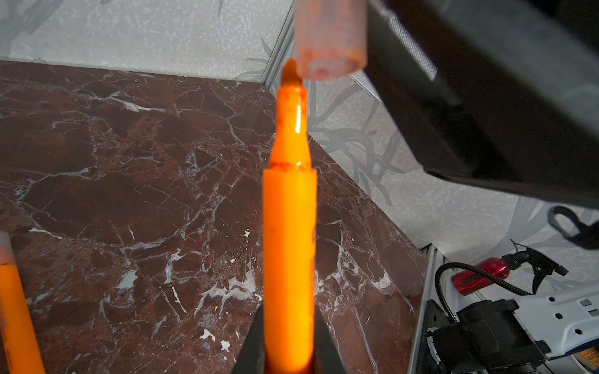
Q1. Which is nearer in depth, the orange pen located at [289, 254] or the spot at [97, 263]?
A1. The orange pen located at [289, 254] is the nearer one.

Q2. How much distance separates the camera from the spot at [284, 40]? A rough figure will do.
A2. It's about 72 centimetres away.

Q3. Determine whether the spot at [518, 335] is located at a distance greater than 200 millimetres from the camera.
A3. Yes.

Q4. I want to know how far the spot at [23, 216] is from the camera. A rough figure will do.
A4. It's about 22 centimetres away.

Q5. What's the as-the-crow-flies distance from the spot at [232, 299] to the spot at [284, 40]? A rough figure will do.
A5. 73 centimetres or so.

